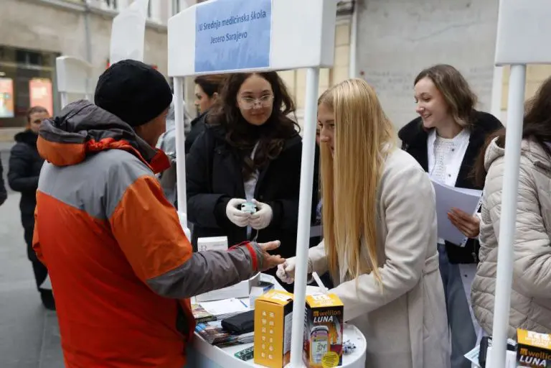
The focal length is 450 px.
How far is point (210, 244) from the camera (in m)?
1.700
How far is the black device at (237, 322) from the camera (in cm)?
140.9
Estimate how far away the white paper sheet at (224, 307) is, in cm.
164.8
